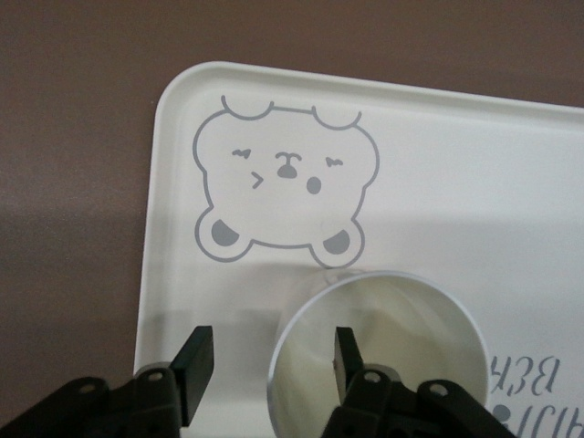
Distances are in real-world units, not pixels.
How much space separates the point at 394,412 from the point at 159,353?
0.434ft

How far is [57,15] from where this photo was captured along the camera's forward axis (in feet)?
0.62

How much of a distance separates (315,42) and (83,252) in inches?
6.82

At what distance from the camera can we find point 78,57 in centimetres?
18.9

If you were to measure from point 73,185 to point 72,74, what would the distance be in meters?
0.06

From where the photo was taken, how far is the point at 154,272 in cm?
18.5

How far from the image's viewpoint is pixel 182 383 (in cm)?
12.1

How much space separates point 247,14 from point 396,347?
203mm

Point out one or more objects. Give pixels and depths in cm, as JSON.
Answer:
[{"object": "white cup", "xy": [401, 346], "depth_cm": 19.2}, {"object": "tray", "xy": [474, 174], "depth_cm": 20.9}, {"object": "bear-face drawing", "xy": [284, 182], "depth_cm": 19.7}]

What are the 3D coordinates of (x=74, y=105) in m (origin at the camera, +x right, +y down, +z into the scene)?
(-0.118, -0.063, 0.188)

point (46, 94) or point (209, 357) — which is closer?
point (209, 357)

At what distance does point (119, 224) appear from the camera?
0.19 m

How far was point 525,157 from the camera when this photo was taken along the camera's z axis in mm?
212

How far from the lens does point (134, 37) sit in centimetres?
19.2

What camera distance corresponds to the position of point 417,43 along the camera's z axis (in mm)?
208

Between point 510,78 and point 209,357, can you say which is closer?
point 209,357

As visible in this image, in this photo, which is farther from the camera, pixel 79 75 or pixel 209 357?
pixel 79 75

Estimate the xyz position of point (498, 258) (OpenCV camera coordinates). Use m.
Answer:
(0.122, 0.021, 0.210)
